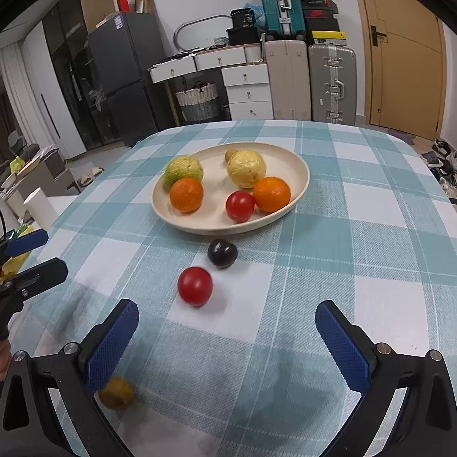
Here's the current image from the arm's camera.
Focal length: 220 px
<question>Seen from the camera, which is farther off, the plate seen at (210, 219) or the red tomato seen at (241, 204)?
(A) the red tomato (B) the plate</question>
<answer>(B) the plate</answer>
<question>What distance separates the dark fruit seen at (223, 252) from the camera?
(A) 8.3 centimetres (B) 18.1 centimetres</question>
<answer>(B) 18.1 centimetres</answer>
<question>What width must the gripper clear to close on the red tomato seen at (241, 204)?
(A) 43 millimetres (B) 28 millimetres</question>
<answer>(B) 28 millimetres</answer>
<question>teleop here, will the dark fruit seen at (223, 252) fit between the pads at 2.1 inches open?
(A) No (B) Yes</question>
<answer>(B) Yes</answer>
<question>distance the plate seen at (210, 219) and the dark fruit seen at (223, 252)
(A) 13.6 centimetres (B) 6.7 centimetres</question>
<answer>(B) 6.7 centimetres</answer>
